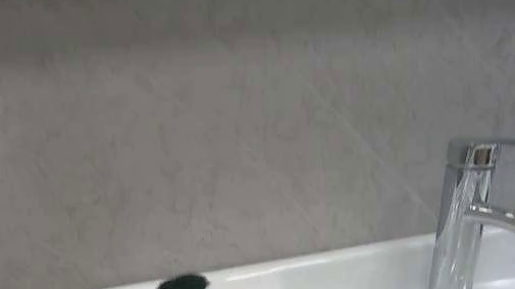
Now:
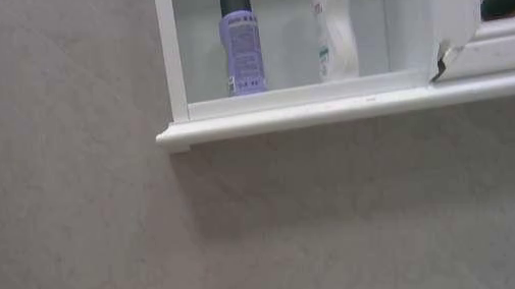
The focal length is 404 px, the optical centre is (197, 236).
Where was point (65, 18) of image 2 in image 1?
out of view
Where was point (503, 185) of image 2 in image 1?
[395, 12]
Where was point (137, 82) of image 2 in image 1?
out of view
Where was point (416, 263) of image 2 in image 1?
[289, 111]
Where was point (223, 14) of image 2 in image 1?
out of view
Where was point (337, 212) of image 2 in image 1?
[187, 32]
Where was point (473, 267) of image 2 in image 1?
[356, 120]
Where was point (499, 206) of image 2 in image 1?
[389, 40]
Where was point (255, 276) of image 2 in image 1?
[77, 122]
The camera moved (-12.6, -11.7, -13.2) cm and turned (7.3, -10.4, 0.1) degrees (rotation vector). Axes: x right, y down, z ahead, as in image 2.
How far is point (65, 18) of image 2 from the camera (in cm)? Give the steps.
Match in image 1: out of view, so can't triangulate
Depth by eye: about 52.6 cm
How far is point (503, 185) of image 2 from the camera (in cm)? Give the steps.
Match in image 1: (395, 12)
Lens distortion: small
Without the rotation = (395, 12) rotated by (-7.3, 10.4, -0.1) degrees = (479, 54)
Shift in y = 54 - 185 = -131 px
Pixels from centre = 54 - 236 = -182 px
Depth = (focal length * move down - pixels from centre * move ahead) / shift = (404 * (-11.7) - (-182) * (-13.2)) / (-131) = (-4726.8 - 2402.4) / (-131) = -7129.2 / (-131) = 54.4 cm
